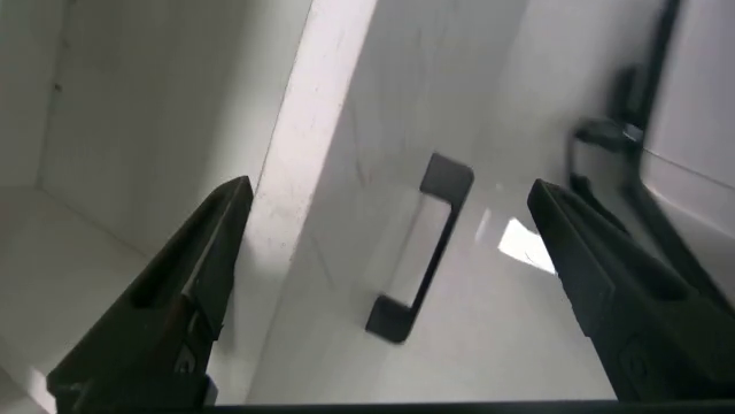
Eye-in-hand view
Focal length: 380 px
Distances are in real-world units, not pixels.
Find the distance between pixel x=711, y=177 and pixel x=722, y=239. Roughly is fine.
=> 6cm
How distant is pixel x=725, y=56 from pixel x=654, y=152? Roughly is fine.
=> 9cm
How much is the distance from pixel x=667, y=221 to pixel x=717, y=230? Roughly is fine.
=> 4cm
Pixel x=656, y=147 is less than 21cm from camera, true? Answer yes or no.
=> no
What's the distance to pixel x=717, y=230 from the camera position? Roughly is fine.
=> 33cm
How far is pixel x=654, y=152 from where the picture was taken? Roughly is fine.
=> 34cm
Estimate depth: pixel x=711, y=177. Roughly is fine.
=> 33cm
